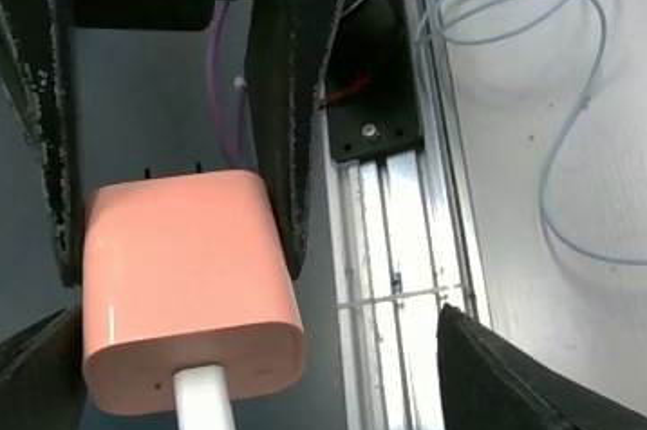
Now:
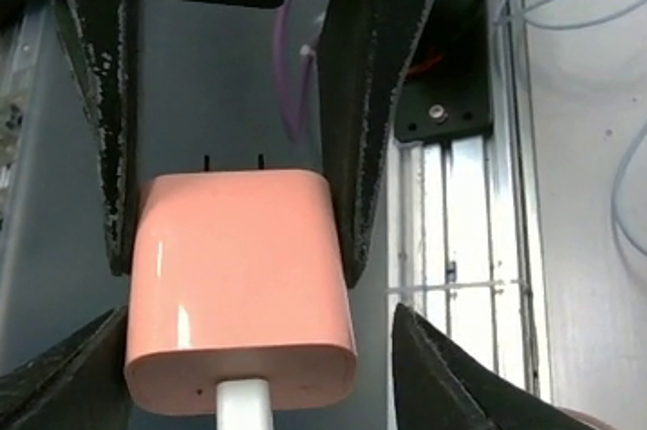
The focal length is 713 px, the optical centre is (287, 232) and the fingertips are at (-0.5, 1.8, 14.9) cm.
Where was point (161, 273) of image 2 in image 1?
[111, 272]
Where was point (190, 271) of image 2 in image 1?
[139, 268]
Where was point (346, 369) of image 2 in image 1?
[295, 348]
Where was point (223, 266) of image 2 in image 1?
[166, 265]
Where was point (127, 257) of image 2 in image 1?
[77, 264]
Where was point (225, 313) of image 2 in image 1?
[176, 303]
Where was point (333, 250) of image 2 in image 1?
[274, 239]
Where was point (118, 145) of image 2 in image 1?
[60, 158]
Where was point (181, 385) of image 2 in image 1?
[139, 380]
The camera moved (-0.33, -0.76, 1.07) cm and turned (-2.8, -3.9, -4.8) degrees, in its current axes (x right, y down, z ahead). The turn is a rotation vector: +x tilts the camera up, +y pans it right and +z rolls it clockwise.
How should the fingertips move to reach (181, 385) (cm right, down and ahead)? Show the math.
In image 1: (139, 380)
Lens distortion: small
Without the rotation = (139, 380) rotated by (2.8, 3.9, 4.8) degrees = (180, 332)
Parallax in y = 332 - 385 = -53 px
Pixels from centre = 332 - 232 = 100 px
Depth = (focal length · move down - pixels from centre · move ahead) / parallax = (713 · (-0.76) - 100 · 1.07) / (-53) = (-541.88 - 107) / (-53) = -648.88 / (-53) = 12.2 cm
Right of the camera = (x - centre x) · depth / focal length = (181 - 287) · 12.2 / 713 = -1.8 cm
Down from the camera = (y - centre y) · depth / focal length = (385 - 232) · 12.2 / 713 = 2.6 cm
Offset = (right, down, depth) - fingertips = (-1.8, 2.6, 12.2) - (-0.5, 1.8, 14.9) = (-1.3, 0.8, -2.7) cm
Between the fingers? maybe
